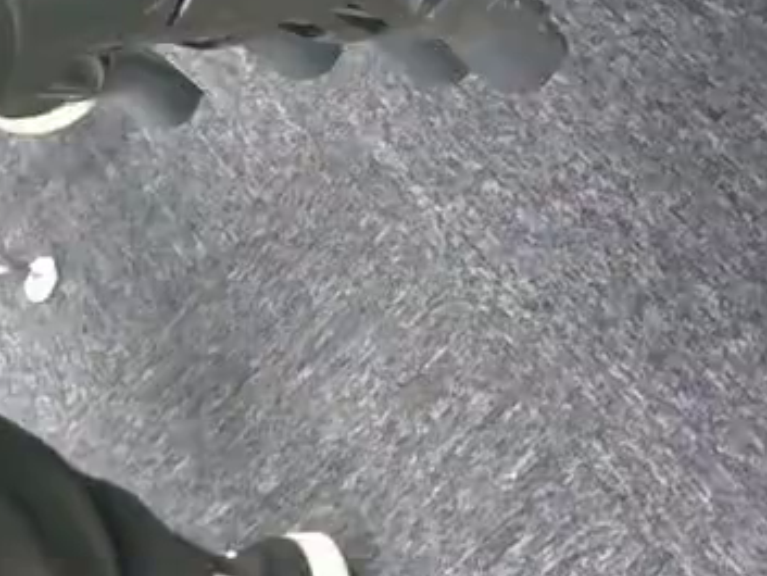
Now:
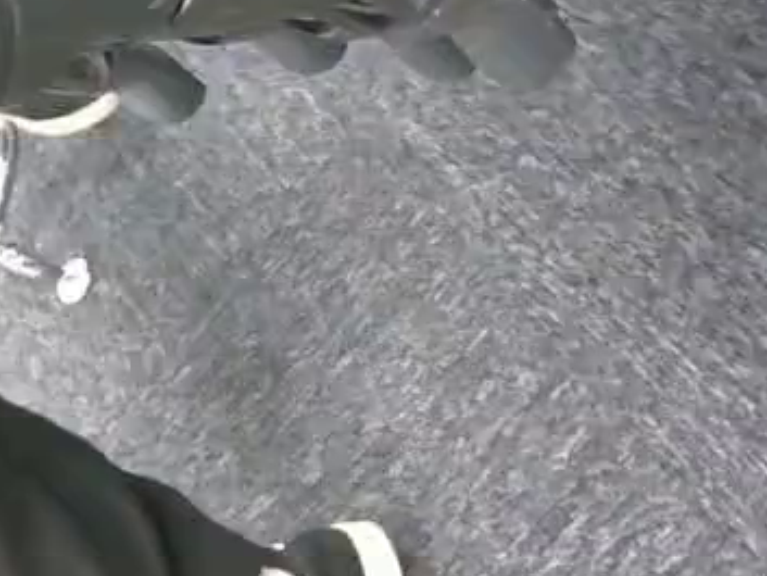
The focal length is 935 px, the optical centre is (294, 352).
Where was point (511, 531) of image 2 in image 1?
[458, 548]
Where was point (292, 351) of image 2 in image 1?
[253, 360]
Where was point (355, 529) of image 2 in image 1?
[306, 539]
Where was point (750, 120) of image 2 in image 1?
[705, 159]
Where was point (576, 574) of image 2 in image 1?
out of view
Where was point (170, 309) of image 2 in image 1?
[135, 313]
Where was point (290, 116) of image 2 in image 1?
[261, 127]
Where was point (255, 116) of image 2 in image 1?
[226, 125]
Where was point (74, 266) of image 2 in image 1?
[42, 264]
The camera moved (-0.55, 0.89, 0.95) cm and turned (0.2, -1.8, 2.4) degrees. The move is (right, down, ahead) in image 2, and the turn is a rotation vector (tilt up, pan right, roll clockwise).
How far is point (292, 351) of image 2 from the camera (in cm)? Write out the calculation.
Match in image 1: (253, 360)
Lens distortion: small
With the camera's turn undone = (253, 360) rotated by (-0.2, 1.8, -2.4) degrees = (283, 364)
Shift in y = 364 − 351 = 13 px
Pixels from centre = 364 − 352 = 12 px
Depth = (focal length × move down − pixels from centre × move ahead) ÷ shift = (935 × 0.89 − 12 × 0.95) ÷ 13 = (832.15 − 11.4) ÷ 13 = 820.75 ÷ 13 = 63.1 cm
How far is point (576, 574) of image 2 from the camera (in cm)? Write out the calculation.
Match in image 1: out of view, so can't triangulate
Depth ≈ 49.8 cm
